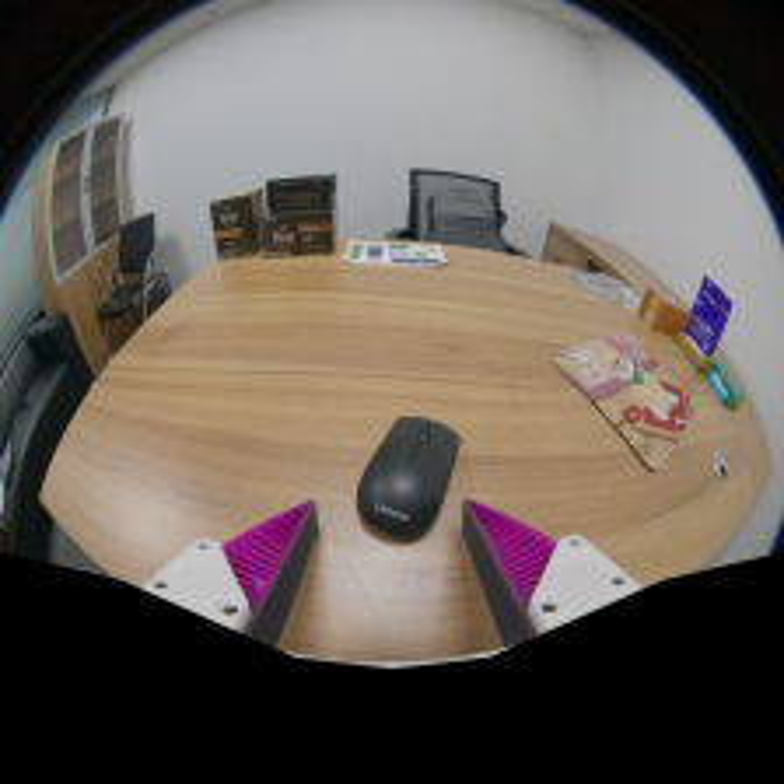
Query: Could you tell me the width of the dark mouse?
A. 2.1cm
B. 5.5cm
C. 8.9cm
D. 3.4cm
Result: B
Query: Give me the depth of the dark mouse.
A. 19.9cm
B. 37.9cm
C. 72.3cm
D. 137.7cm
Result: A
